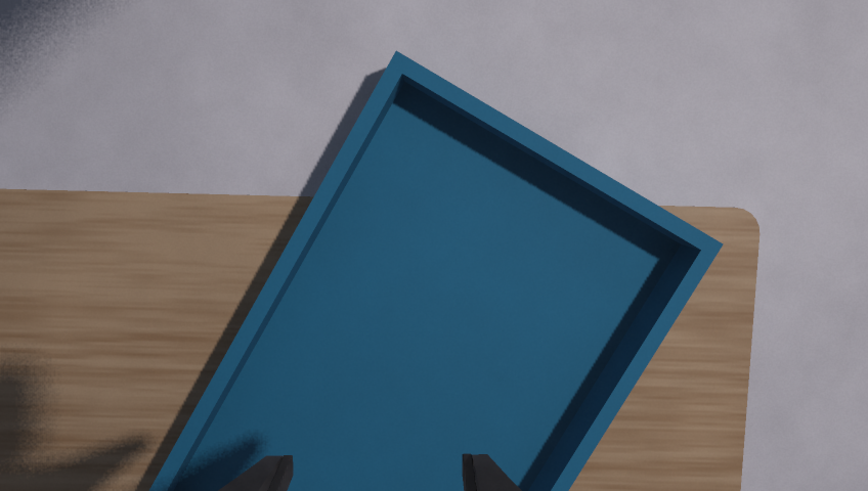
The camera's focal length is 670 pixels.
<question>Lining up with point x=203, y=463 — what's the left/right and up/down move for the gripper?</question>
<answer>Left by 8.5cm, then down by 6.9cm.</answer>
<question>How far does the tray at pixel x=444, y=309 sit to either side of the jaws?</question>
<answer>Right by 1.8cm.</answer>
<question>How much do the fingers need to go left or right to get in line with point x=220, y=114?</question>
<answer>Left by 7.4cm.</answer>
<question>How far back from the lens is the tray?</question>
<answer>Around 28.1cm.</answer>
<question>What's the straight-line gap from fingertip to point x=425, y=183?</question>
<answer>Around 15.1cm.</answer>
<question>As viewed from the wrist camera, by how much is point x=220, y=114 above or below the gripper's line?</question>
<answer>Up by 7.9cm.</answer>
<question>In gripper-forward terms, how far away is point x=203, y=463 from the tips?</question>
<answer>Around 13.8cm.</answer>
